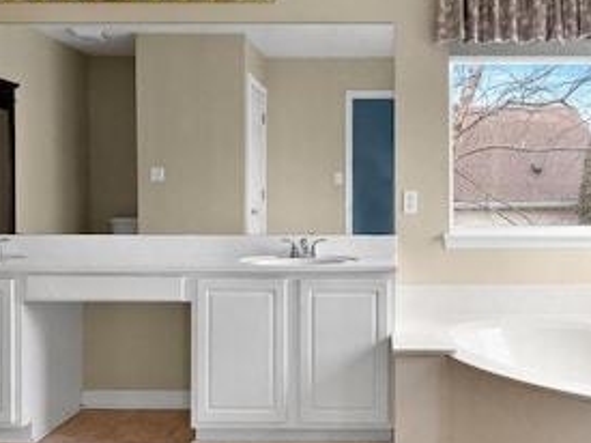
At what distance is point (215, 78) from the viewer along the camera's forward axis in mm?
3859

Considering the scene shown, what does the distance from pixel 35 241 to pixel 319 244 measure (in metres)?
1.38

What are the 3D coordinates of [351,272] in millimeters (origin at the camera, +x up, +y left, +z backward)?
(-213, -239, -3435)

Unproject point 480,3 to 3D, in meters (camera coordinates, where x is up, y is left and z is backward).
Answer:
(1.01, -0.86, -3.70)

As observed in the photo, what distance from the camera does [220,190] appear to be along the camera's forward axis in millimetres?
3849

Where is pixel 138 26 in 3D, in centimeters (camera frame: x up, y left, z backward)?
(94, 75, -385)

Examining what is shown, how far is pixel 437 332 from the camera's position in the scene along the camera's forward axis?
3461mm

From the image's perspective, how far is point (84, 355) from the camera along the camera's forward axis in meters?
4.11

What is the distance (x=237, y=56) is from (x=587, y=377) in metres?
2.16

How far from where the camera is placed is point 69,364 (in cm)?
398

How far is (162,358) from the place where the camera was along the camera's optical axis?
4.08m

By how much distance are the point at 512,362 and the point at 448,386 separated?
0.57m

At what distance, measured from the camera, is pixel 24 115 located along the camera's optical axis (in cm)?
390

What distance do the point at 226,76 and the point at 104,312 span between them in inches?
52.7

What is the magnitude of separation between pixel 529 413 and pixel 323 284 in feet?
3.61

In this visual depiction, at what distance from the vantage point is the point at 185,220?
3.88 metres

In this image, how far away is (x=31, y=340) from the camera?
11.8 feet

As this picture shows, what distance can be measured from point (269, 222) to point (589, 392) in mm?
1779
